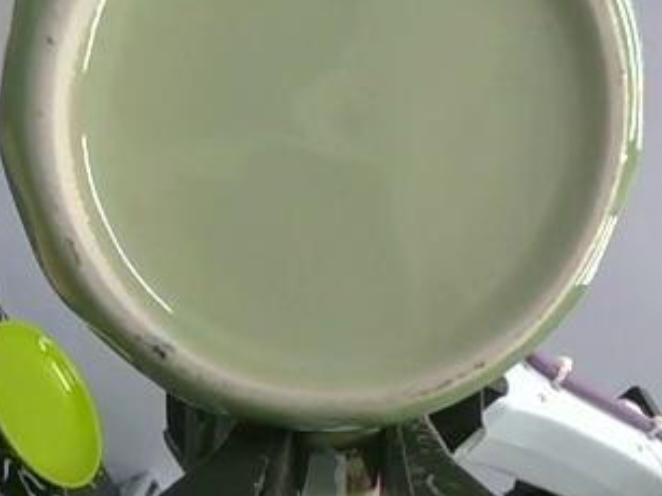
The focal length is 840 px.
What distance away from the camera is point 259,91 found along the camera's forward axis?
98mm

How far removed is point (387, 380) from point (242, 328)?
0.019 meters

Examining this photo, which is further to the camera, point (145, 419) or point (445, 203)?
point (145, 419)

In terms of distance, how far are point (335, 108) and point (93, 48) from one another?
2.8cm

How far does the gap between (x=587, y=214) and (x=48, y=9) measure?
6.6 cm

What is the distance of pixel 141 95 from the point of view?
0.320ft

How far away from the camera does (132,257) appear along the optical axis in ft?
0.330

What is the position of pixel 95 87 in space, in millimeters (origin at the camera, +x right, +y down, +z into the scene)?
(-26, -18, 97)

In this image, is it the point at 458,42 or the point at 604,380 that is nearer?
the point at 458,42

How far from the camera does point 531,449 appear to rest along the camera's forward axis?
1.360ft

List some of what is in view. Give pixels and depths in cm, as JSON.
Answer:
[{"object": "handle", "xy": [343, 492], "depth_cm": 12.5}, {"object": "mug", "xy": [320, 100], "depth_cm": 9.8}]

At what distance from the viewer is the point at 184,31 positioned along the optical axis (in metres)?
0.096

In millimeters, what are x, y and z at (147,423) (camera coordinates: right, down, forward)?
(-184, 177, 839)

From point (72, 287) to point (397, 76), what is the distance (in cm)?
4.5

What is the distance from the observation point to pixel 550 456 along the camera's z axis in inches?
16.62

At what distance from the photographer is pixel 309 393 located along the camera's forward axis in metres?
0.104

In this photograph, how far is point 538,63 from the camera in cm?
10.0

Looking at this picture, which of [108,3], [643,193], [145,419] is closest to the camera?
[108,3]
